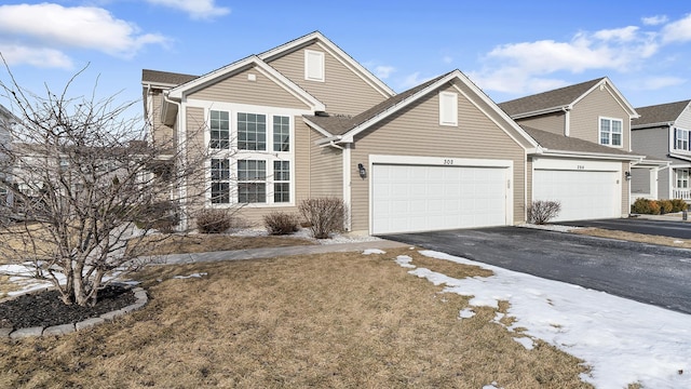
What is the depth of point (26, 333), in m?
4.324
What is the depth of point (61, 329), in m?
4.414
